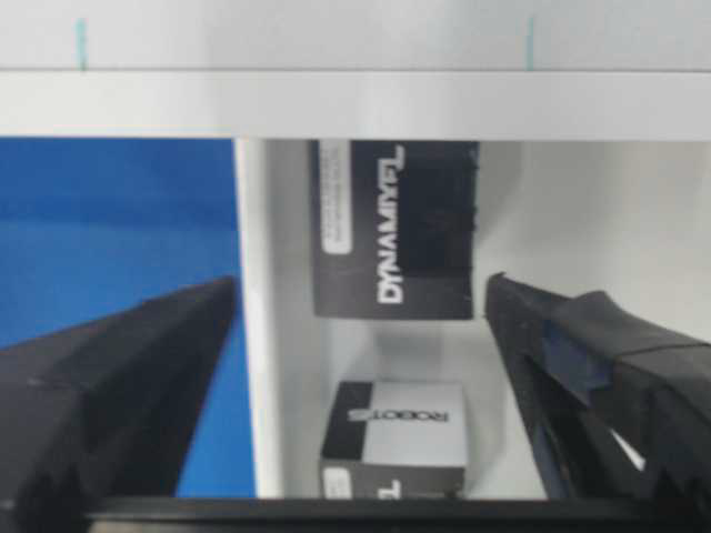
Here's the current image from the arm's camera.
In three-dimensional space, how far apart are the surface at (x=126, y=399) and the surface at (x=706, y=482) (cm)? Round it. Best guess: 7 cm.
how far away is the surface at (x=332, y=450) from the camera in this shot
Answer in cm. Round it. Roughly 23 cm from the viewpoint.
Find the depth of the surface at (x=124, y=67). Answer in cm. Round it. It's about 16 cm away.
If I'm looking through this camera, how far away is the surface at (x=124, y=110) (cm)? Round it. It's about 17 cm away.
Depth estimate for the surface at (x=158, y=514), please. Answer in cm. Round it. I'd estimate 8 cm.
